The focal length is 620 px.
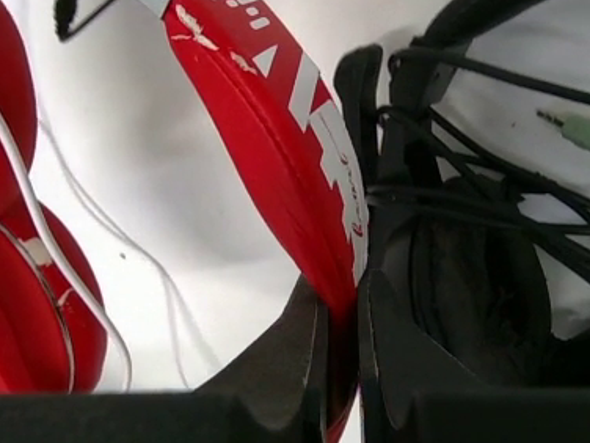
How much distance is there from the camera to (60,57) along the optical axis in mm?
348

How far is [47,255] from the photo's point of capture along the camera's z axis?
8.08 inches

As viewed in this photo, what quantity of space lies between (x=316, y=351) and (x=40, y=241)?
137 mm

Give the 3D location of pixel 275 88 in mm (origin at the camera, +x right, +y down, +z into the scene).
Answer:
(-3, -23, 109)

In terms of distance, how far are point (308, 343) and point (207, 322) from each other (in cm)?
29.0

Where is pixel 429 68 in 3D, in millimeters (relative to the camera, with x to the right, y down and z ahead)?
(41, -47, 185)

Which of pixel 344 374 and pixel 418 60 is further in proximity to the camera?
pixel 418 60

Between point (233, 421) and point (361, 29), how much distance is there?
0.217m

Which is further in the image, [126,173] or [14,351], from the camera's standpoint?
[126,173]

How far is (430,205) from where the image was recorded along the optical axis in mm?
192

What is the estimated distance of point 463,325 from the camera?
184 mm

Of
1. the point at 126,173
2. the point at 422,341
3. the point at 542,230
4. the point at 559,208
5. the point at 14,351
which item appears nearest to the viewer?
the point at 422,341

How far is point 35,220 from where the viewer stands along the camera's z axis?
0.655 ft

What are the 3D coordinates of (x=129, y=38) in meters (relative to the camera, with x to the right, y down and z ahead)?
(-0.082, -0.091, 0.312)

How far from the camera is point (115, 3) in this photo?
307 millimetres

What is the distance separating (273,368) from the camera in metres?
0.087

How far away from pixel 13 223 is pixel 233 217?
0.452 feet

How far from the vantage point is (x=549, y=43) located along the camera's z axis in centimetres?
19.8

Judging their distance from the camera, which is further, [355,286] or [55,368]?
[55,368]

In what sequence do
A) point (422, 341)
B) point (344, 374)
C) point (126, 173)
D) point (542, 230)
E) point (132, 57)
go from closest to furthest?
point (422, 341) → point (344, 374) → point (542, 230) → point (132, 57) → point (126, 173)

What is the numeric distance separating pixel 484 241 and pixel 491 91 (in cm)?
5.9

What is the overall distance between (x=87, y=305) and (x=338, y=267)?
0.126m

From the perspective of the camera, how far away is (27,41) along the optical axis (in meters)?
0.360
